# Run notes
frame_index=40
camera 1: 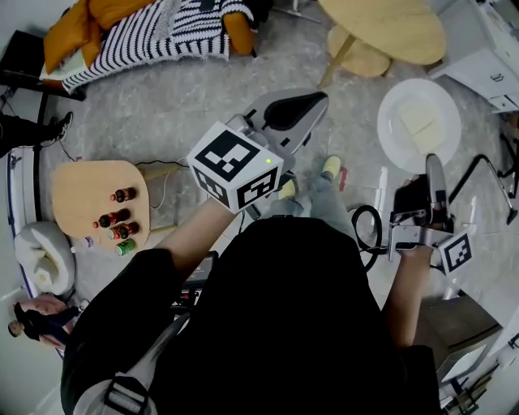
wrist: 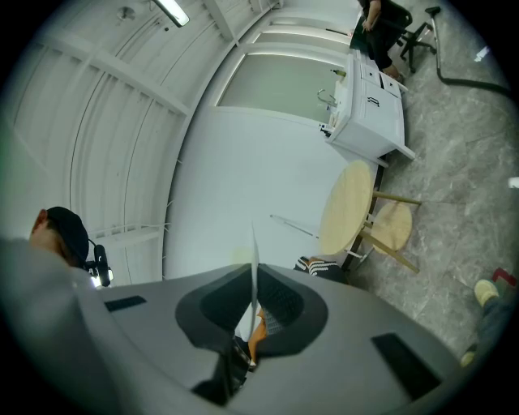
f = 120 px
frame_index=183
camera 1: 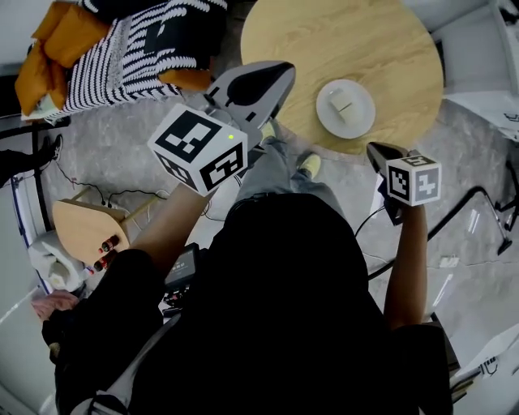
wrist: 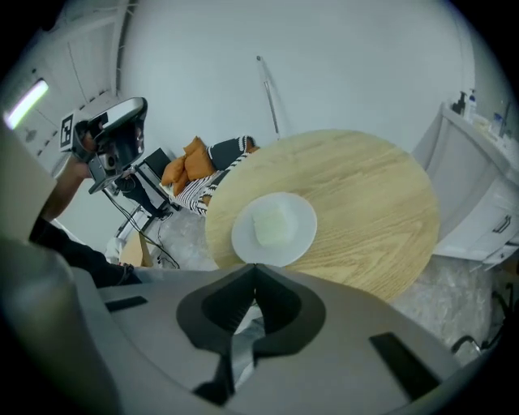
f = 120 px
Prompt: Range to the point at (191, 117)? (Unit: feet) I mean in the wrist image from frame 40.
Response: 4.8

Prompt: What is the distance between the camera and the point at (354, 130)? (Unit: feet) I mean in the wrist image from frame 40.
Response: 2.8

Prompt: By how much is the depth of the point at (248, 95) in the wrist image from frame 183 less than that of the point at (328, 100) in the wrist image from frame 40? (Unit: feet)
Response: 1.3

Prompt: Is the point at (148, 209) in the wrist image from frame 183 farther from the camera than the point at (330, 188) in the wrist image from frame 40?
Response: Yes.

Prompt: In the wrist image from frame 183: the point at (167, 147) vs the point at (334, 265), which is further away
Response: point at (167, 147)

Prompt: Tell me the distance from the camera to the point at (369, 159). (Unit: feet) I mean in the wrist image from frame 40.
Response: 3.7

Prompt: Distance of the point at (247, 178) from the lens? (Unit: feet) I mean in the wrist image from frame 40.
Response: 4.8

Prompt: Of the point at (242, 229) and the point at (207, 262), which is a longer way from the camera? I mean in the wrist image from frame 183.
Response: point at (207, 262)

